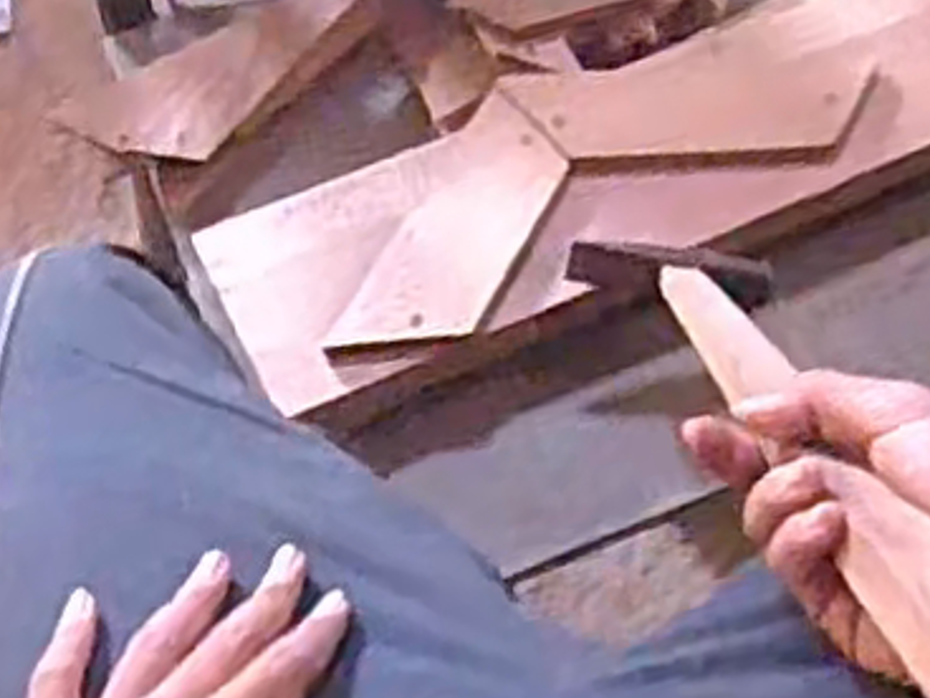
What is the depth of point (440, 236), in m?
0.75
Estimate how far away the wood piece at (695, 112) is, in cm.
80.4
